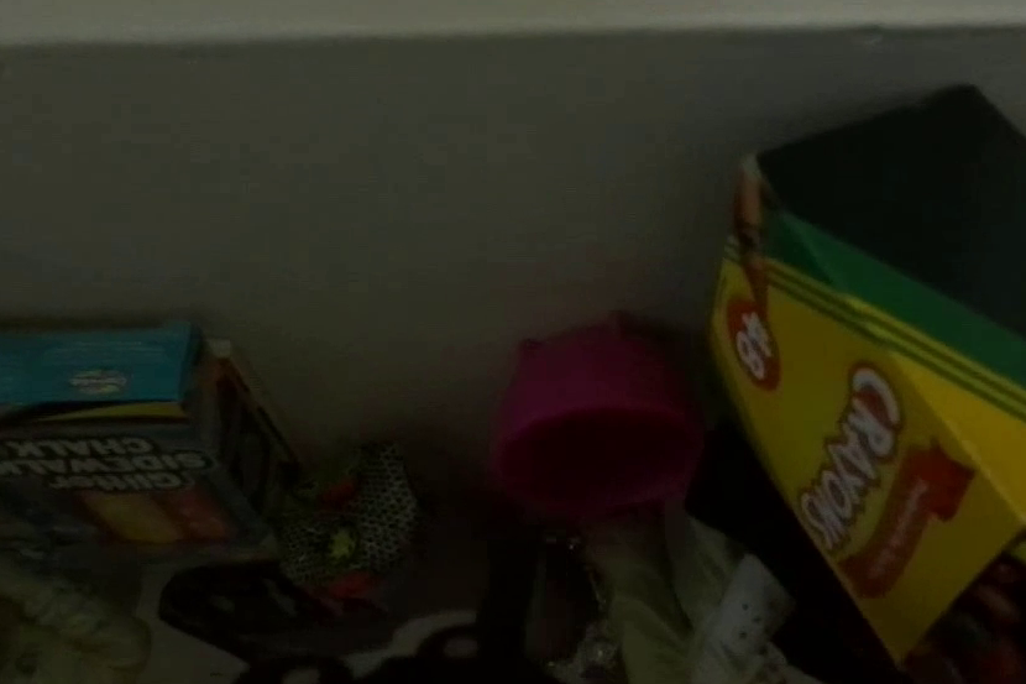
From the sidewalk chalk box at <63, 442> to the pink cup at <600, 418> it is 5 inches.
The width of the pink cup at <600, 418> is 2 inches.
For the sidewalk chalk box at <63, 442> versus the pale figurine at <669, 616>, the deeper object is the pale figurine.
